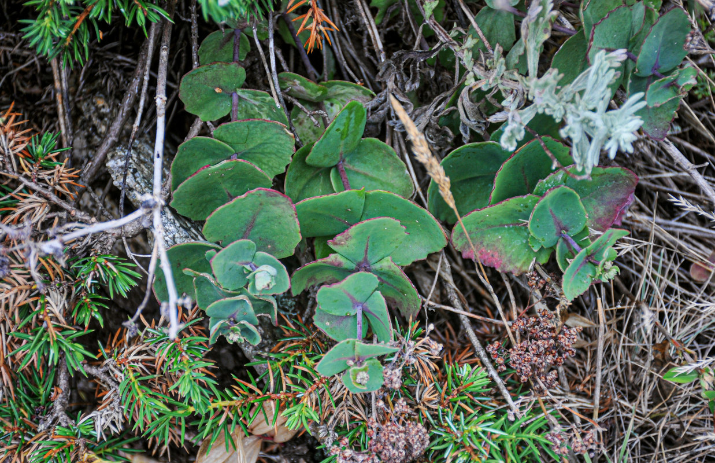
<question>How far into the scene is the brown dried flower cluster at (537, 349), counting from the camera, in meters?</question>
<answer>0.241 m from the camera.</answer>
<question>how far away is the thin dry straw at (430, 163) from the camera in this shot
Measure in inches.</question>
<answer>8.2 in, roughly.</answer>
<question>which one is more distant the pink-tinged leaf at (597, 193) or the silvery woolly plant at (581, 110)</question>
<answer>The pink-tinged leaf is more distant.</answer>
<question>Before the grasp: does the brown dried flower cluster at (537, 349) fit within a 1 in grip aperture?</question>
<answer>No</answer>
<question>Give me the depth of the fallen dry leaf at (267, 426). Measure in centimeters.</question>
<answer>25.2 cm.</answer>
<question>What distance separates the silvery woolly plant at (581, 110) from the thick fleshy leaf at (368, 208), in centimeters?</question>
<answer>The distance is about 9.5 cm.</answer>
